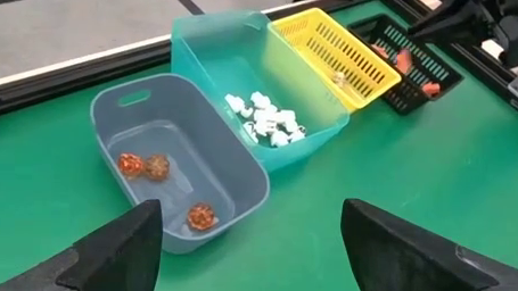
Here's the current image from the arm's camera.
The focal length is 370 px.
Should you shift left or right to be lined up with the blue bin @ [181, 161]? Tell me briefly. -> Compared with the jaws, the blue bin @ [181, 161] is off to the left.
What's the range from the camera to the blue bin @ [181, 161]? Tell me briefly. -> The distance from the camera to the blue bin @ [181, 161] is 36.7 centimetres.
